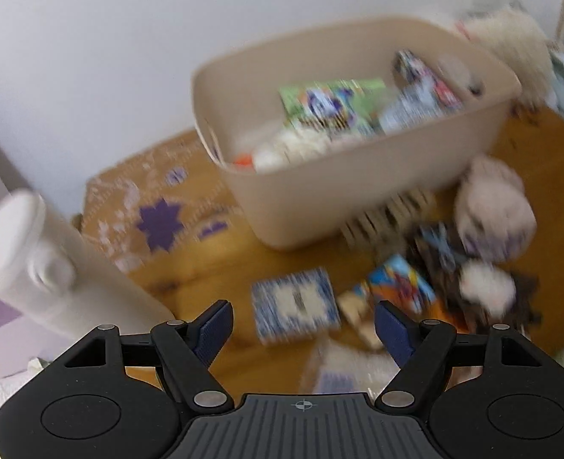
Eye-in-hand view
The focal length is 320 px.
pixel 246,72 range from camera - 32.4 cm.
closer to camera (pixel 430,313 vs pixel 407,377) - Pixel 407,377.
distance camera to pixel 420,355 - 7.4 cm.
pixel 246,72 to pixel 430,313 dist - 30.4 cm.
